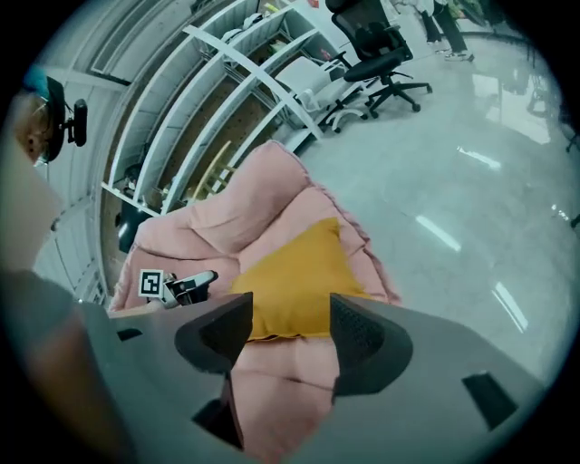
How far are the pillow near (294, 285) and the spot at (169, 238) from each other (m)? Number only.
0.504
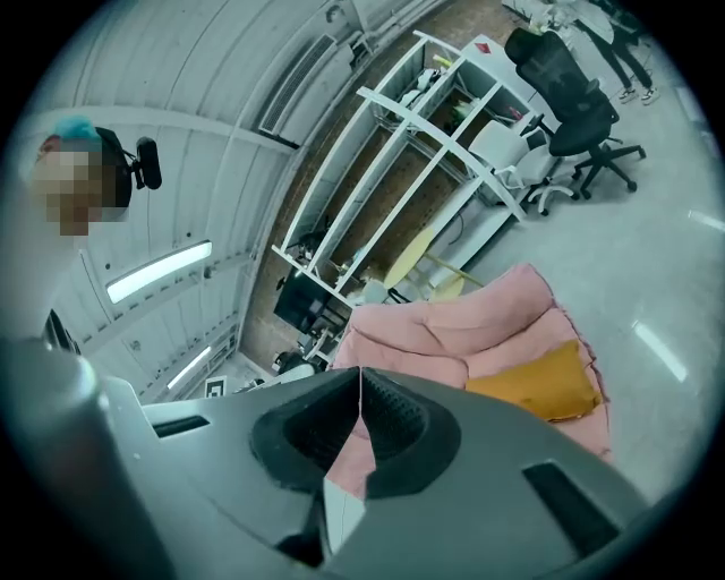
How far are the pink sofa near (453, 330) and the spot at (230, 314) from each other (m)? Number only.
4.763
